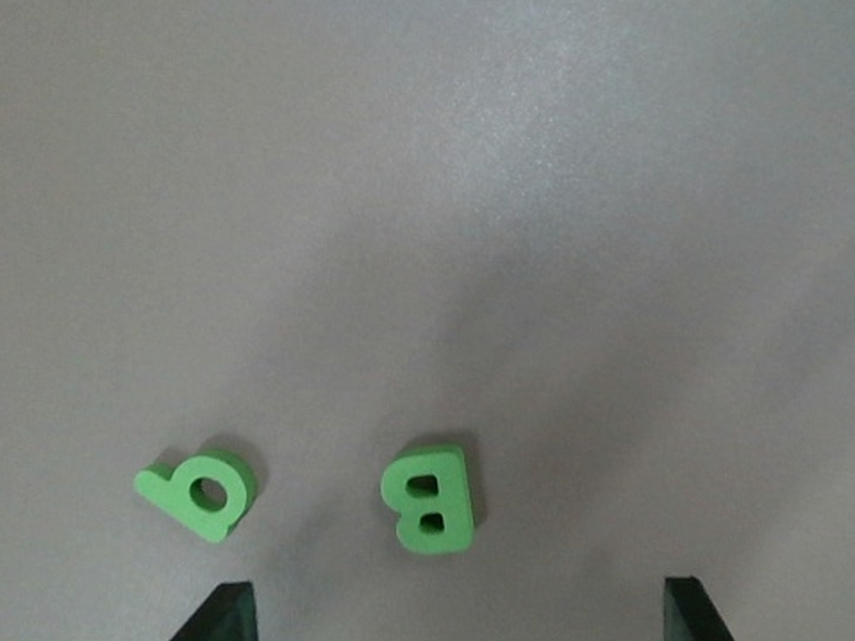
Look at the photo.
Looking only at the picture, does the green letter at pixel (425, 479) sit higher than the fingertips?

Yes

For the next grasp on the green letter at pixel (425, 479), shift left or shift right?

Left

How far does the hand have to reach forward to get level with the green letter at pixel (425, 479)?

51 mm

